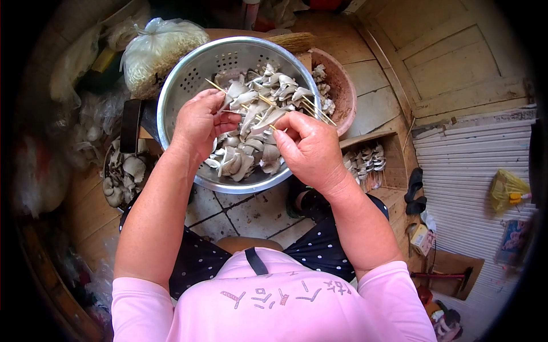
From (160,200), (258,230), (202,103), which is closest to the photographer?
(160,200)

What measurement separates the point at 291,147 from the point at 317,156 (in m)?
0.037

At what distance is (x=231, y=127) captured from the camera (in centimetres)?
28.9

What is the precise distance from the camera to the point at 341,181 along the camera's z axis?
222 millimetres

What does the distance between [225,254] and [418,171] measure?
1.253 m

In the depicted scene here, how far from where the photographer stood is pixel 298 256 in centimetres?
38.4

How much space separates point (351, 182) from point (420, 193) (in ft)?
4.094

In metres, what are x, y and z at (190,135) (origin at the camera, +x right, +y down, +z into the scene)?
(-0.111, -0.037, 0.206)

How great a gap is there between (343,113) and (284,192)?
16.12 inches

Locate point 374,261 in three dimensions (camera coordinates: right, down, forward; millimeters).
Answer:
(164, 163, 226)

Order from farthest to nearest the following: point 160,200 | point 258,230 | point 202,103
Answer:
1. point 258,230
2. point 202,103
3. point 160,200

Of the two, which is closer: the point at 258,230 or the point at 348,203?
the point at 348,203

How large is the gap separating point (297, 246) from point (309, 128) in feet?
1.038

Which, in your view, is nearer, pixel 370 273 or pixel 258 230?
pixel 370 273

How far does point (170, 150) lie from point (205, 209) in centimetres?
53.2

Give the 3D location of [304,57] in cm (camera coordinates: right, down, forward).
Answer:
(9.5, -35.3, 50.1)

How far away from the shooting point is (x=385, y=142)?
719 mm

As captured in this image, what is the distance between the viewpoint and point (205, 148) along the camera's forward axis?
24.0 centimetres

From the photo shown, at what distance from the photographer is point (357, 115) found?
0.839 meters

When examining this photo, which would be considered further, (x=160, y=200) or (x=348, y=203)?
(x=348, y=203)

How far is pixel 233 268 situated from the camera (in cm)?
30.7

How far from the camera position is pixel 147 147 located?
0.522 meters

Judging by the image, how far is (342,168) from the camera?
0.227m
